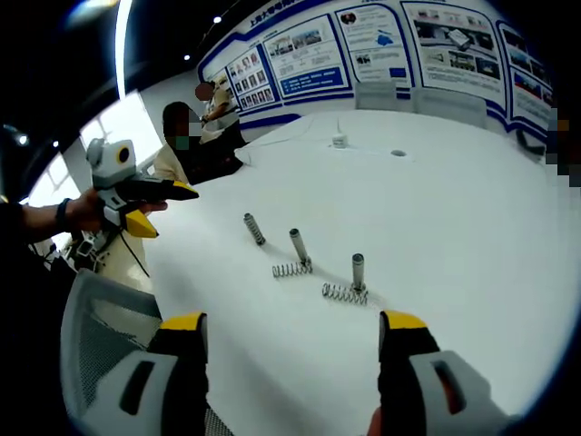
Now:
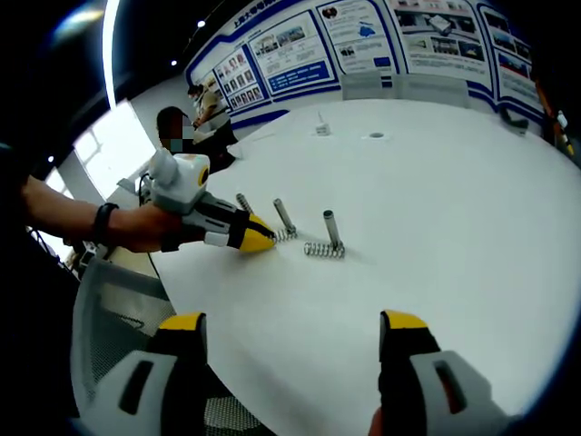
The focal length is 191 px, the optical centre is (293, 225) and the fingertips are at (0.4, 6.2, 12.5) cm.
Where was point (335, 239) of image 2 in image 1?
[359, 283]
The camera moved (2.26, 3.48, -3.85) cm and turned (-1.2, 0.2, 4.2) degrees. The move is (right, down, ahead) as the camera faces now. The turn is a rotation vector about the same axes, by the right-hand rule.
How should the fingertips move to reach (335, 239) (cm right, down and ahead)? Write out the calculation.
Match in image 1: (359, 283)
Lens distortion: too large to triangulate
Estimated depth ≈ 22.9 cm
Right of the camera = (x − centre x) × depth ÷ focal length = (335 − 293) × 22.9 ÷ 191 = 5.0 cm
Down from the camera = (y − centre y) × depth ÷ focal length = (239 − 225) × 22.9 ÷ 191 = 1.7 cm
Offset = (right, down, depth) − fingertips = (5.0, 1.7, 22.9) − (0.4, 6.2, 12.5) = (4.6, -4.5, 10.4) cm
Between the fingers? no
